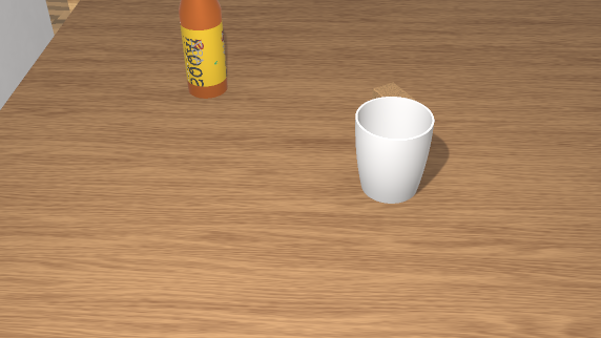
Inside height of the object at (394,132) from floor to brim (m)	0.070
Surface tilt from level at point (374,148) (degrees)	88
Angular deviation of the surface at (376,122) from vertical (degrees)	4
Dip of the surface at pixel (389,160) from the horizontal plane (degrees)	86
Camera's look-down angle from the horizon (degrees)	38
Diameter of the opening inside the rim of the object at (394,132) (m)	0.062
